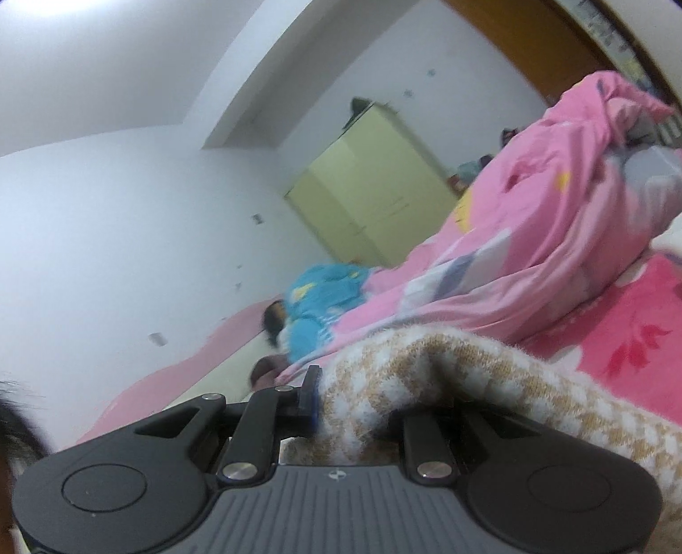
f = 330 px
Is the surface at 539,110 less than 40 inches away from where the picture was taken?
no
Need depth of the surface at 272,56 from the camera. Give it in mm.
1651 millimeters
